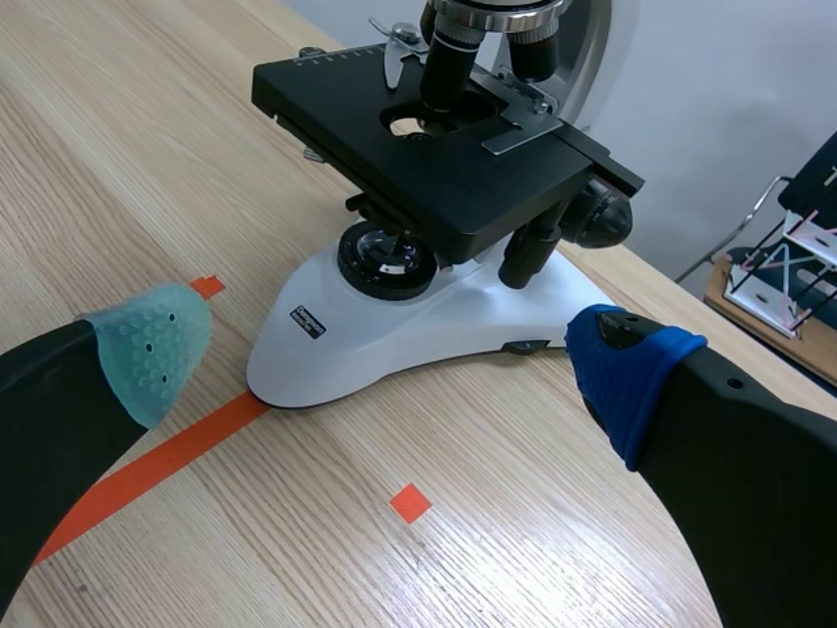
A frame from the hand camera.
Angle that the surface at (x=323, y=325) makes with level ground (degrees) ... 24 degrees
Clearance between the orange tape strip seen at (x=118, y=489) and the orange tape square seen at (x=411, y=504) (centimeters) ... 10 cm
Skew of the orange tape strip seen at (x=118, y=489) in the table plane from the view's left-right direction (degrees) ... 47 degrees
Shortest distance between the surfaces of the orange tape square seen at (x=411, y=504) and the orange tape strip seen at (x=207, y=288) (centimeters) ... 20 cm
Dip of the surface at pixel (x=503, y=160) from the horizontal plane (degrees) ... 3 degrees
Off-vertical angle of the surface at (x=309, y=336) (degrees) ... 63 degrees
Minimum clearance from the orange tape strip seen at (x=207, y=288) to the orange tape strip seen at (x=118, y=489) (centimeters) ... 9 cm
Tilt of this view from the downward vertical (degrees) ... 44 degrees
